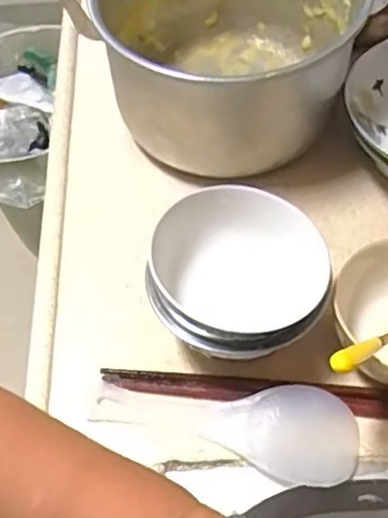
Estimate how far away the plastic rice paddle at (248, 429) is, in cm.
49.6
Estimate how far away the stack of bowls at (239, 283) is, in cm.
50.0
